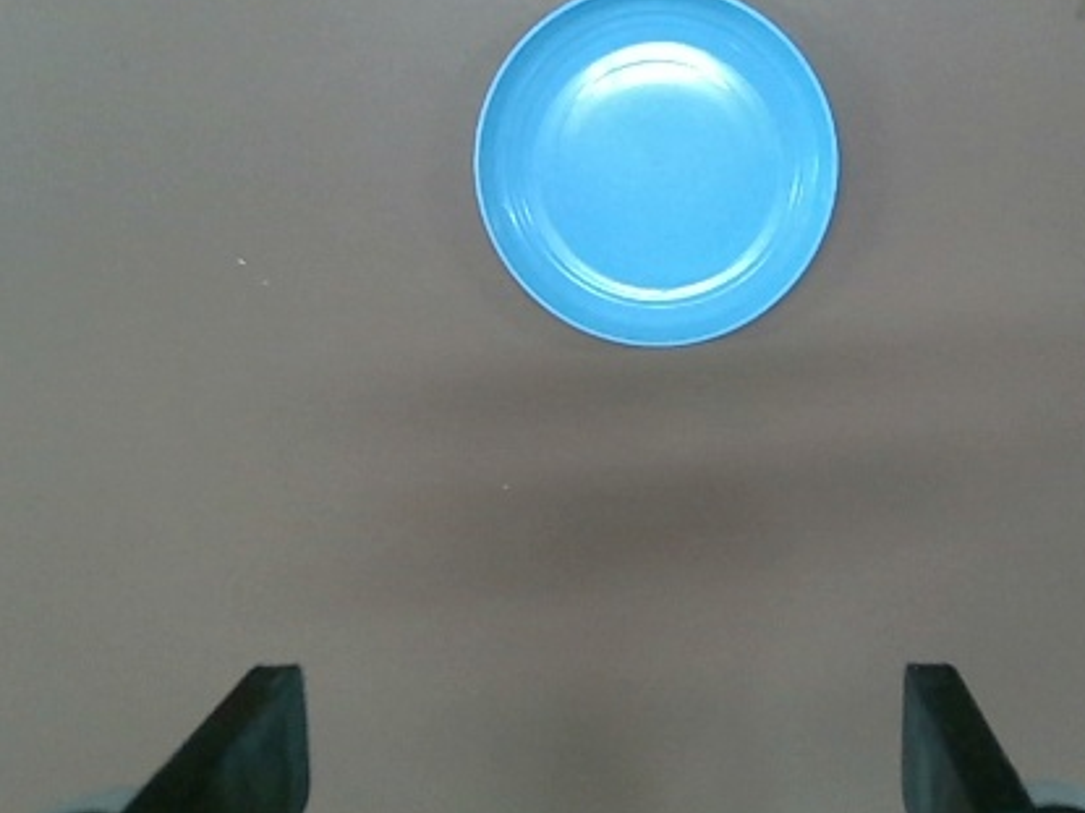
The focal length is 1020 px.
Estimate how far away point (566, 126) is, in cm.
56.1
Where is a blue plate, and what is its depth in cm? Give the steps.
Position in the image: (657, 165)
Opposite edges: (474, 164), (837, 164)
Span in the image = 837 - 474 = 363 px
True span: about 19.7 cm
Depth = focal length * true span / span in the image = 1020 * 19.7 / 363 = 55.4 cm
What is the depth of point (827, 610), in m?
0.623
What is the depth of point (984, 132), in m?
0.570
